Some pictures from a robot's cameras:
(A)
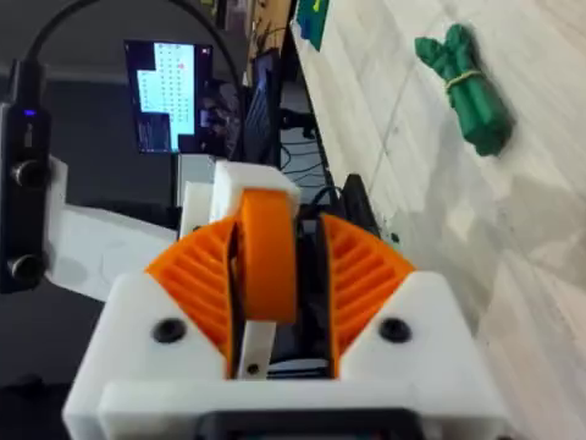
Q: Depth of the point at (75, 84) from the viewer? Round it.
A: Maybe 246 centimetres.
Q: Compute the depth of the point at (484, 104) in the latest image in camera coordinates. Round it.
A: 27 centimetres.
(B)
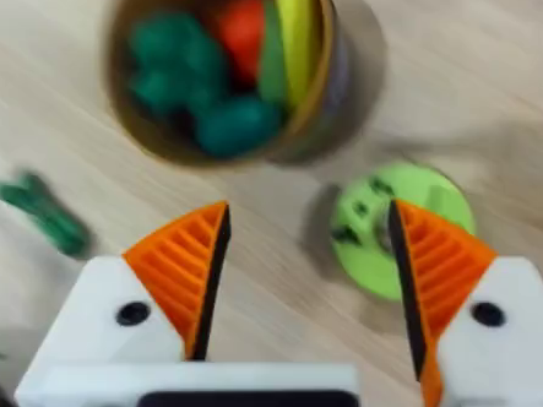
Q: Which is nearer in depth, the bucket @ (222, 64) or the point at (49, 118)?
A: The bucket @ (222, 64).
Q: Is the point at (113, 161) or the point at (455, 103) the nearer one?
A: Going with the point at (455, 103).
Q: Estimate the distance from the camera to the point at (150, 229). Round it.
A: It's roughly 37 centimetres from the lens.
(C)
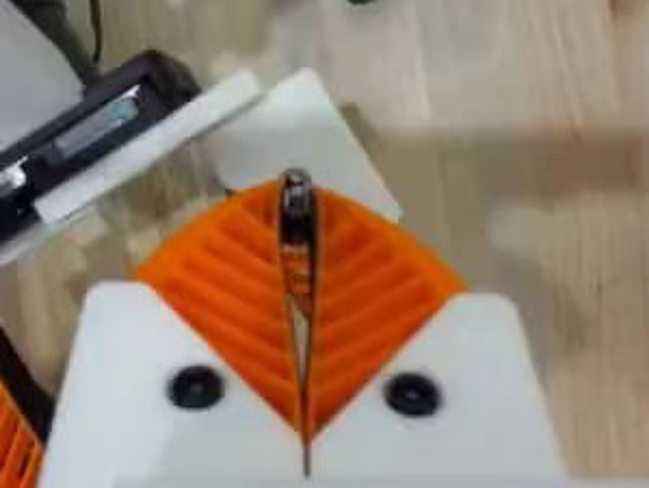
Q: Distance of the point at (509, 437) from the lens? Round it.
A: 12 centimetres or so.
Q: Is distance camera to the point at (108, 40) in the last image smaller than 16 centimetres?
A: No
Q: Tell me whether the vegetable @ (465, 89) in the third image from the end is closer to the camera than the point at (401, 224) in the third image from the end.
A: Yes
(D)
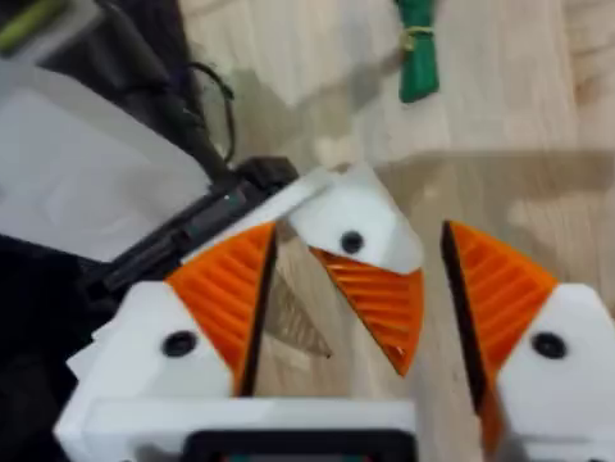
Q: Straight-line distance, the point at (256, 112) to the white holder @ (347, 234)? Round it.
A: Around 22 centimetres.
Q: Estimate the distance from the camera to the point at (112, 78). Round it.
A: It's 21 centimetres away.
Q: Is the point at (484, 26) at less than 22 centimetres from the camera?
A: No
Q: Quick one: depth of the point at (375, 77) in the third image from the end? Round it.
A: It's roughly 30 centimetres from the lens.
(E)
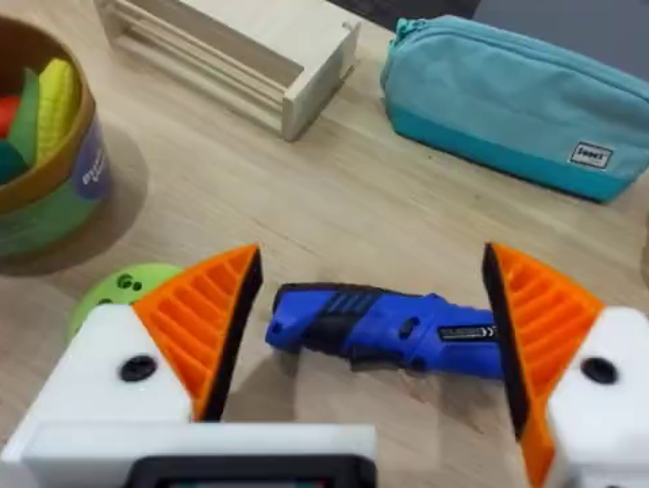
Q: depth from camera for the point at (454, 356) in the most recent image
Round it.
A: Around 31 centimetres.
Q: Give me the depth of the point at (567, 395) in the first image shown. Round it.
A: Estimated at 23 centimetres.
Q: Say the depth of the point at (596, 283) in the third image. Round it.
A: The camera is 40 centimetres from the point at (596, 283) in the third image.
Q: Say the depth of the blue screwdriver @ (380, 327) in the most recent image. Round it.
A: Somewhere near 31 centimetres.
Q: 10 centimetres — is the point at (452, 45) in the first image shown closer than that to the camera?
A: No
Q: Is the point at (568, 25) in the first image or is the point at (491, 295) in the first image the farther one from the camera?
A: It would be the point at (491, 295) in the first image.
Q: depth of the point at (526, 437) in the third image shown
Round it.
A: 12 centimetres, roughly.
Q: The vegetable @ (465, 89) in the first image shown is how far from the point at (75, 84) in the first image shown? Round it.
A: Estimated: 265 centimetres.
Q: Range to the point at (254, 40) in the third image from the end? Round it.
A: The depth is 40 centimetres.
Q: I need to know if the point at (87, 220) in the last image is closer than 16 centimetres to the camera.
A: No
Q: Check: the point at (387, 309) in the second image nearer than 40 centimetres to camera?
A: Yes
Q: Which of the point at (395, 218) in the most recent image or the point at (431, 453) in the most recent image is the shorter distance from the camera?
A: The point at (431, 453) in the most recent image is closer.
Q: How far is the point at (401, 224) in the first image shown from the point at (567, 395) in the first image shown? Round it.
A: Around 20 centimetres.
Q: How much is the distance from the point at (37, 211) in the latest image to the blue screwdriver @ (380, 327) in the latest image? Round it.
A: roughly 21 centimetres
